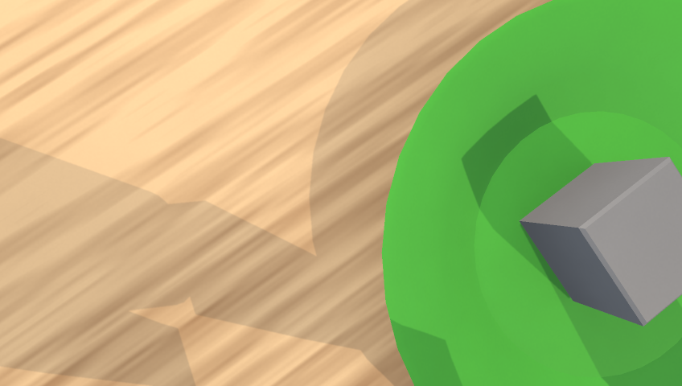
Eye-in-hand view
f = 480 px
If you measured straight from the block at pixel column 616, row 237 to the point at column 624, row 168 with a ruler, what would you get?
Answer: ~29 mm.
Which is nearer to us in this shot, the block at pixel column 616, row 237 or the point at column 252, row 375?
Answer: The block at pixel column 616, row 237.
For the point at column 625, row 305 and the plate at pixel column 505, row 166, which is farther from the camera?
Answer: The plate at pixel column 505, row 166.
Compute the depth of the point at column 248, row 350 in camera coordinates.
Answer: ~167 mm.
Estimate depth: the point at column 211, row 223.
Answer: ~165 mm.
